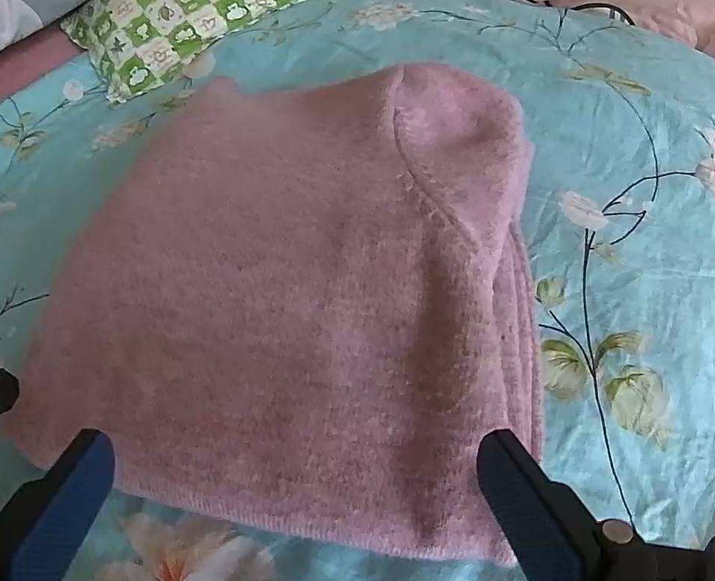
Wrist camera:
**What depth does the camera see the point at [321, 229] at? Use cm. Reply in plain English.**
Along the camera's viewing axis, the point at [321, 229] is 17.9 centimetres out.

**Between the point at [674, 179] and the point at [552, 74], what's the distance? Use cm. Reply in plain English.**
The vector from the point at [674, 179] to the point at [552, 74] has a length of 13.2 centimetres.

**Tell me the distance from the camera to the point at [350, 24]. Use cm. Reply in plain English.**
From the lens, the point at [350, 24] is about 41.5 centimetres away.

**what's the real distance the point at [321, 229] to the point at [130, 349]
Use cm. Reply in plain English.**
The point at [130, 349] lies at a distance from the point at [321, 229] of about 8.7 centimetres.

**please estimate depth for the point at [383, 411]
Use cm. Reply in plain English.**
Seen from the camera, the point at [383, 411] lies at a depth of 14.2 centimetres.

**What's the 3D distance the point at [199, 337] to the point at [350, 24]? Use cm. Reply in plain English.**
distance from the point at [199, 337] to the point at [350, 24] is roughly 38.9 centimetres

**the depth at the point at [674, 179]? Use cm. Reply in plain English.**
Looking through the camera, the point at [674, 179] is about 25.5 centimetres away.

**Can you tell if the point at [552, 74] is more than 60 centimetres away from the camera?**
no

